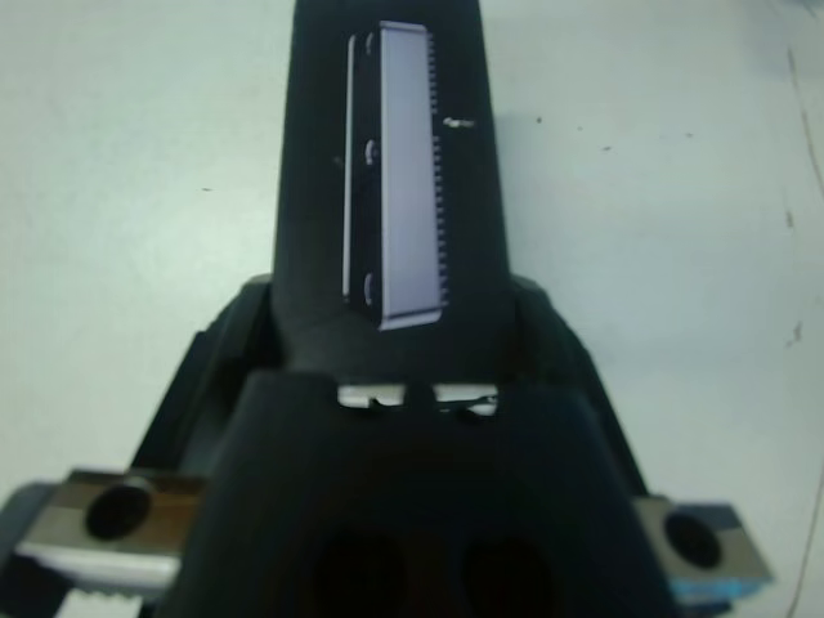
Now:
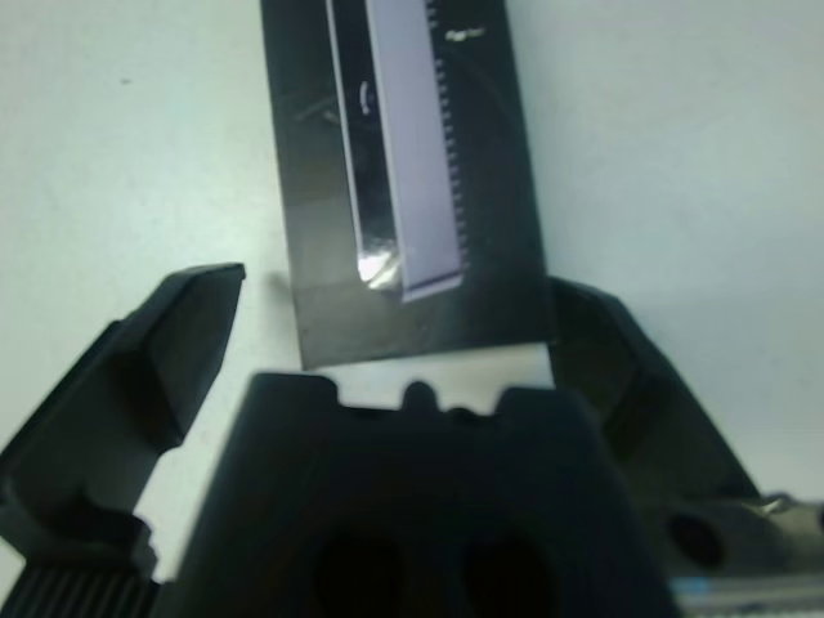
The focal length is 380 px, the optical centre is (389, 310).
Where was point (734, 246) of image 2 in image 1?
[645, 348]
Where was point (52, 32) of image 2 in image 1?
[143, 142]
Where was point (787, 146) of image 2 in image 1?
[686, 280]
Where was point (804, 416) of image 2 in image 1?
[695, 472]
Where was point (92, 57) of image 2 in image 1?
[178, 168]
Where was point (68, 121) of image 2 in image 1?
[155, 215]
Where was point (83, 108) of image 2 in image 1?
[168, 207]
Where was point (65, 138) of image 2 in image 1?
[150, 228]
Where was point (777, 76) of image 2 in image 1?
[682, 230]
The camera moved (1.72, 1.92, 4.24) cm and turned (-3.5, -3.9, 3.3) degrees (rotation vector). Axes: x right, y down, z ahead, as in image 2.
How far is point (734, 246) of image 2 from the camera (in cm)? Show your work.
Same point in image 1: (645, 348)
Lens distortion: small
Corrected for the turn = (645, 348) rotated by (3.5, 3.9, -3.3) degrees = (685, 310)
Parallax in y = 310 − 246 = 64 px
Pixels from centre = 310 − 310 = 0 px
Depth = (focal length × move down − pixels from centre × move ahead) ÷ parallax = (380 × 1.92 − 0 × 4.24) ÷ 64 = (729.6 − 0) ÷ 64 = 729.6 ÷ 64 = 11.4 cm
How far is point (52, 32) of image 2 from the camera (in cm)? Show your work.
Same point in image 1: (143, 142)
Lens distortion: too large to triangulate
Estimated depth ≈ 12.9 cm
